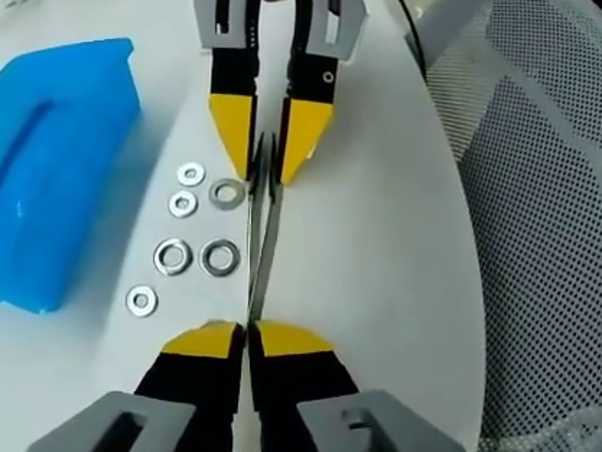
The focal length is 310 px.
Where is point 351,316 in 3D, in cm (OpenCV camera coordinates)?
(2.4, 4.2, 13.6)

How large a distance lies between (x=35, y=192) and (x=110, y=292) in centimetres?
6.0

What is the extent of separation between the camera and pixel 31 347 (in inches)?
3.95

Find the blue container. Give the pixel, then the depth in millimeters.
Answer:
(15, 185), 134 millimeters

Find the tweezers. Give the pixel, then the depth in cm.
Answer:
(262,227), 15.2 cm

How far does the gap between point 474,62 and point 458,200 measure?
16.2cm

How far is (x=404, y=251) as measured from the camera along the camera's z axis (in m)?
0.154

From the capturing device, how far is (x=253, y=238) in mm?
148

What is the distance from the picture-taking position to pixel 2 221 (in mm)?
122

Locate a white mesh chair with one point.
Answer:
[572, 200]

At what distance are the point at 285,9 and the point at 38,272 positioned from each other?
32.9cm

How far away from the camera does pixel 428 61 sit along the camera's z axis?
26.8cm

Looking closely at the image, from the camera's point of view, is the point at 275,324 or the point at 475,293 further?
the point at 475,293

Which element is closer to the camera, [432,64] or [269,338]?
[269,338]

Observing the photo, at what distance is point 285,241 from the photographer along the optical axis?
0.149 meters

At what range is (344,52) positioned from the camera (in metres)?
0.125

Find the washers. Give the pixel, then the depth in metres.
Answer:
[211,247], 0.142 metres

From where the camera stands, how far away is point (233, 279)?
5.40 inches

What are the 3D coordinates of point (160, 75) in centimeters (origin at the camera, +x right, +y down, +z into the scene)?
(-10.7, -11.7, 19.8)

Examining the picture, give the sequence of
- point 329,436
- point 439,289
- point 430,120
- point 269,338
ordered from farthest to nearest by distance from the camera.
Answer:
point 430,120 > point 439,289 > point 269,338 > point 329,436

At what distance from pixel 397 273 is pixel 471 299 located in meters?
0.049
